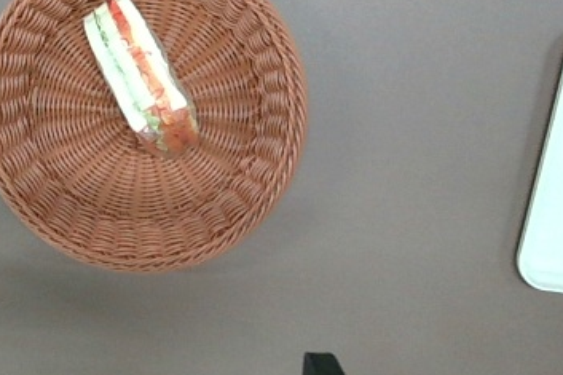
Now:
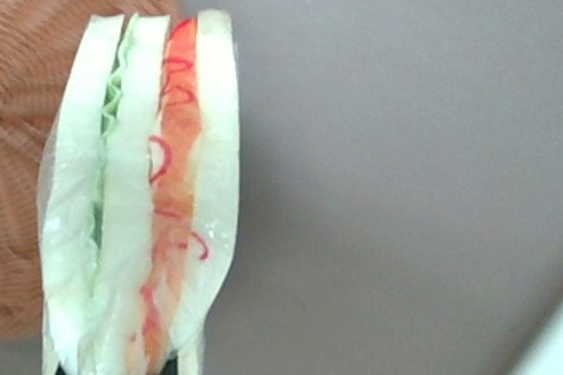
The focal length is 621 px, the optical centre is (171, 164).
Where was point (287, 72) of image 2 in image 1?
[334, 17]
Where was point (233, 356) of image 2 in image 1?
[363, 214]
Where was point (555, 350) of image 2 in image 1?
[561, 127]
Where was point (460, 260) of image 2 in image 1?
[482, 94]
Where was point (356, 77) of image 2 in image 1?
[377, 4]
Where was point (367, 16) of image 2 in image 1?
out of view
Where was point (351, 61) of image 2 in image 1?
out of view
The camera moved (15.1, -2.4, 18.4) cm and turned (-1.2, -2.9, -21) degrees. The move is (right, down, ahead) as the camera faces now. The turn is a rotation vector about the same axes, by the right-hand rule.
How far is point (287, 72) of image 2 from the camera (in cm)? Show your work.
In image 1: (334, 17)
Lens distortion: small
With the camera's turn undone = (334, 17) rotated by (1.2, 2.9, 21) degrees = (414, 76)
Disparity in x = 414 - 287 = 127 px
Pixels from centre = 414 - 171 = 243 px
Depth = (focal length * move right - pixels from centre * move ahead) / disparity = (621 * 15.1 - 243 * 18.4) / 127 = (9377.1 - 4471.2) / 127 = 4905.9 / 127 = 38.6 cm
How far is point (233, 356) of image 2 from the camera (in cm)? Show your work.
In image 1: (363, 214)
Lens distortion: small
With the camera's turn undone = (363, 214) rotated by (1.2, 2.9, 21) degrees = (368, 274)
Disparity in x = 368 - 233 = 135 px
Pixels from centre = 368 - 171 = 197 px
Depth = (focal length * move right - pixels from centre * move ahead) / disparity = (621 * 15.1 - 197 * 18.4) / 135 = (9377.1 - 3624.8) / 135 = 5752.3 / 135 = 42.6 cm
